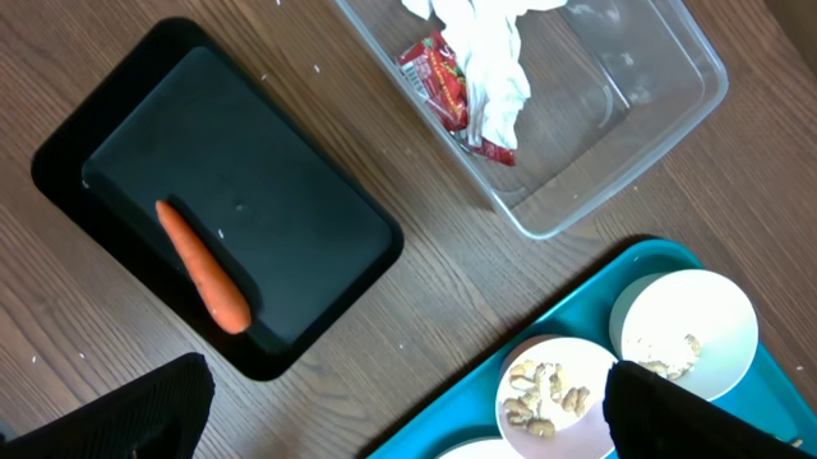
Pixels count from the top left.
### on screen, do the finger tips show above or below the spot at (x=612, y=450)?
Above

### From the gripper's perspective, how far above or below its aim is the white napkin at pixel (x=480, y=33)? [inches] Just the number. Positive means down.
-2.7

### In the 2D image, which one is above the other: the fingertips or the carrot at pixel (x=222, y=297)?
The carrot at pixel (x=222, y=297)

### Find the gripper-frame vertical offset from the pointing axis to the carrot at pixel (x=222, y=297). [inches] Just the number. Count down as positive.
+5.5

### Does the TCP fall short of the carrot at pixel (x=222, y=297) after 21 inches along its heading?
No

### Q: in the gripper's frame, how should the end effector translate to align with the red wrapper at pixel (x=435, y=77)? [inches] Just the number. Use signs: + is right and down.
(+0.9, -1.4)

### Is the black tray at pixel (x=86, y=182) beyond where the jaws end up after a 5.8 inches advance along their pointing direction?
Yes

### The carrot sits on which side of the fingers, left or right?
left

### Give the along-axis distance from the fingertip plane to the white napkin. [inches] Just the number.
12.4

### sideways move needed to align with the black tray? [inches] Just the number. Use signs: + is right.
-11.5

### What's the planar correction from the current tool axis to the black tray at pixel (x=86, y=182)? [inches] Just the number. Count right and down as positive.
(-11.5, +2.1)

